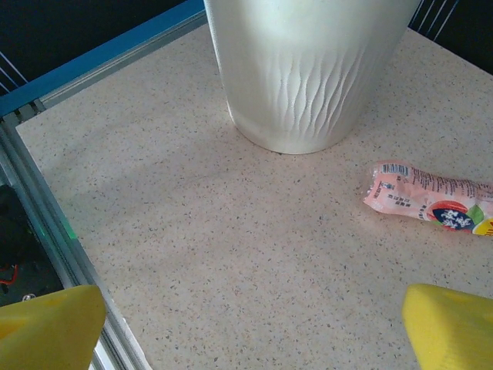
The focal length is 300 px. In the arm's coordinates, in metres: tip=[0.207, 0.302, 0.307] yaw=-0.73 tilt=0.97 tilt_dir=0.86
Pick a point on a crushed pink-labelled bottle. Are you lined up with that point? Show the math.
Crushed pink-labelled bottle: at (399, 189)
Spot straight below the gripper: (258, 340)
Gap right in the image ≈ 0.175 m
Gap up in the image ≈ 0.161 m
Image right, in the arm's axes = (cos(yaw), sin(yaw)) = (cos(-0.73), sin(-0.73)) = (0.745, -0.667)
Image up, in the arm's axes = (-sin(yaw), cos(yaw)) = (0.667, 0.745)
Move = gap right × image right + gap up × image up = 0.175 × (0.745, -0.667) + 0.161 × (0.667, 0.745) = (0.238, 0.003) m
New position = tip + move = (0.207, 0.302) + (0.238, 0.003) = (0.445, 0.305) m
Length of the move = √(0.238² + 0.003²) = 0.238 m
Lined up (within 0.02 m)? 0.238 ≥ 0.02, so no
